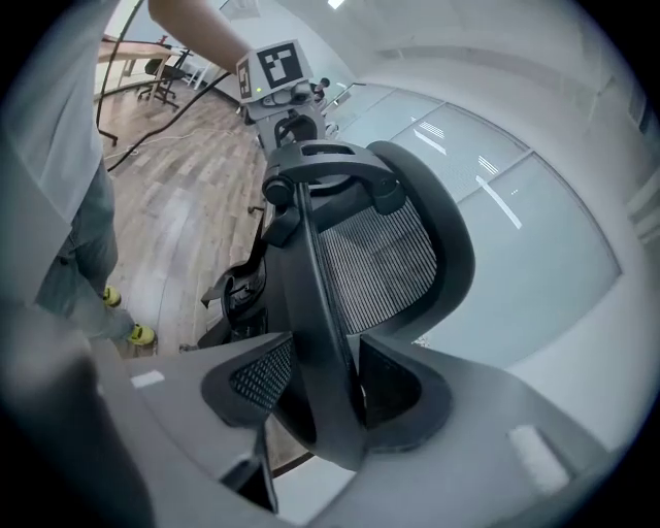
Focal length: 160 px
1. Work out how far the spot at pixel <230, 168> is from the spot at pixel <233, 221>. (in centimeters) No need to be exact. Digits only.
83
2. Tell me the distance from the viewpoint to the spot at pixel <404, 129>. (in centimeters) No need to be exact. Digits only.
130
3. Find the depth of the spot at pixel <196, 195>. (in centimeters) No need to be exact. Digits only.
103
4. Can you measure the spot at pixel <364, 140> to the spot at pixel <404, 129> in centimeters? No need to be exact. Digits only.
53
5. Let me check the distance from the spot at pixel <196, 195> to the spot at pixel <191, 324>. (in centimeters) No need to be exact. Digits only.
104
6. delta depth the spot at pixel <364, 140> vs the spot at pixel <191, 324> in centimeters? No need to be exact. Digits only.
101
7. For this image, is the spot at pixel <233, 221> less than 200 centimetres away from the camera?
Yes
